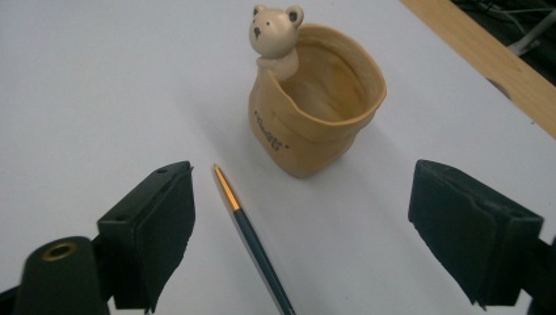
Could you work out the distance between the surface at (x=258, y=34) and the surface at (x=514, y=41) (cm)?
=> 179.6
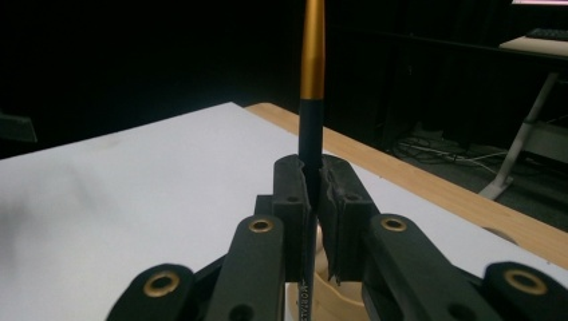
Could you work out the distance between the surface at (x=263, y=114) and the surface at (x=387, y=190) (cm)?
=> 36.1
